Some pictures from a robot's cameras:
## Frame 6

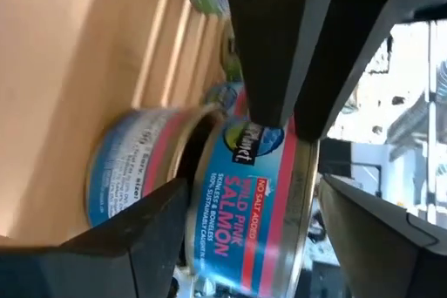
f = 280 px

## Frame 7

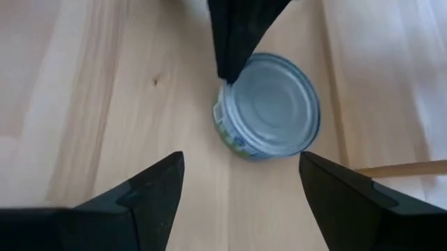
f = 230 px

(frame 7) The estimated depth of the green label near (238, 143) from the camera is 0.17 m.
